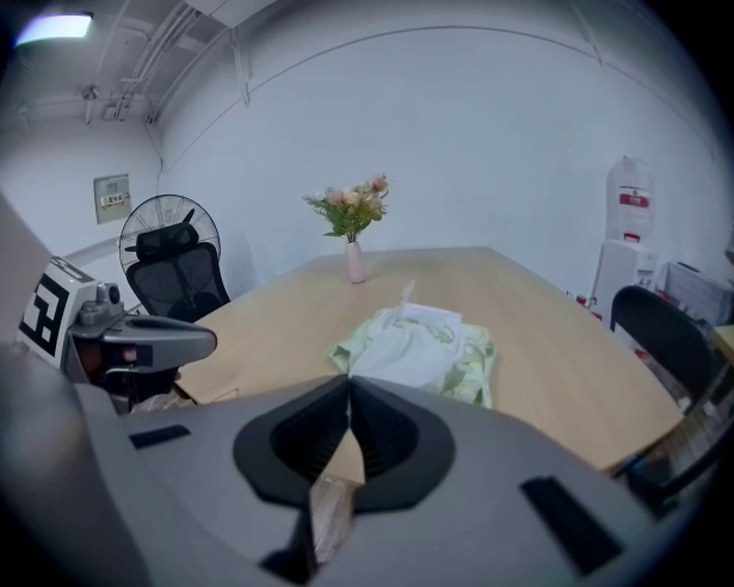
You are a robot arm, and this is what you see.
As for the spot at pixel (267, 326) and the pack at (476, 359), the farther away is the spot at pixel (267, 326).
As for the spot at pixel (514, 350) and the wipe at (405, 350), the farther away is the spot at pixel (514, 350).
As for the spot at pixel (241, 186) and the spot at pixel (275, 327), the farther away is the spot at pixel (241, 186).
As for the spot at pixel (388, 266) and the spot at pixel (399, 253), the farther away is the spot at pixel (399, 253).
